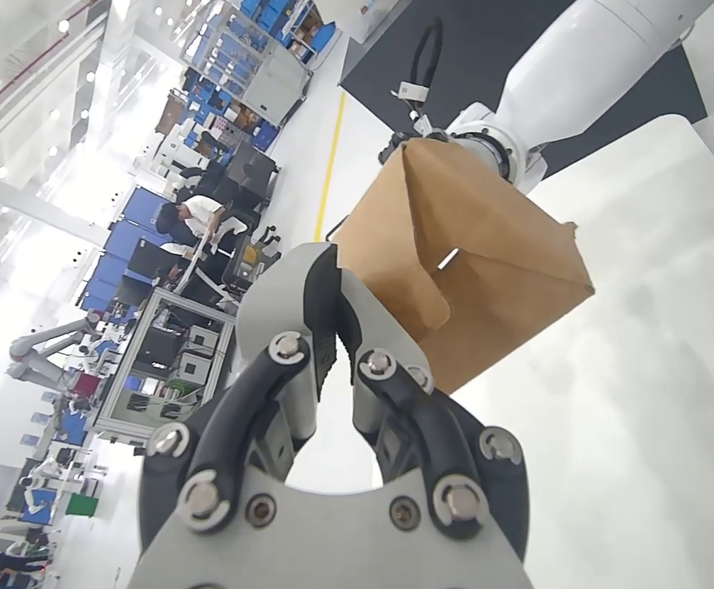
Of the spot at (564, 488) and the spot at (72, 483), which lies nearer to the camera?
spot at (564, 488)
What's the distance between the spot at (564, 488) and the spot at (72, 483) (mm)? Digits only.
7605
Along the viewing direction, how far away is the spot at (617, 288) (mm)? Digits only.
444
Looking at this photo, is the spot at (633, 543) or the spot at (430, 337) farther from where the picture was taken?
spot at (633, 543)
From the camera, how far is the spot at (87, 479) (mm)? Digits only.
5460
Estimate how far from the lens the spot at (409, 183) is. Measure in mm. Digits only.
128
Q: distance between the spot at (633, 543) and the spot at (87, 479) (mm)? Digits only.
7698
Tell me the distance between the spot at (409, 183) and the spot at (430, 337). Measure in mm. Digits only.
63
